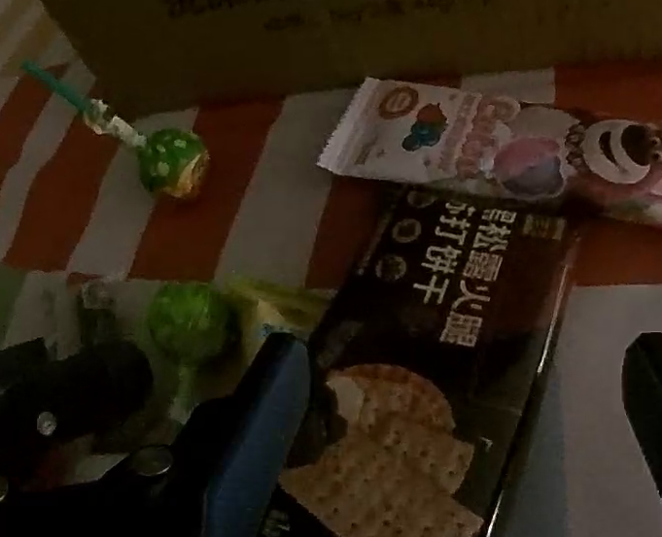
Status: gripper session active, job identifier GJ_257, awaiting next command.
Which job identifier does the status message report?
The status message reports the job identifier GJ_257.
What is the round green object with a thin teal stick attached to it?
A wrapped lollipop
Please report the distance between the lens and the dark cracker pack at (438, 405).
About 120 mm.
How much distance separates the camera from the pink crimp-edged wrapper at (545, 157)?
About 154 mm.
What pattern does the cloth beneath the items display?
The cloth displays broad stripes, including alternating red-orange and pale ones.
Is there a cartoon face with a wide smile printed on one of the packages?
Yes, a smiling cartoon face is printed on one of the packages.
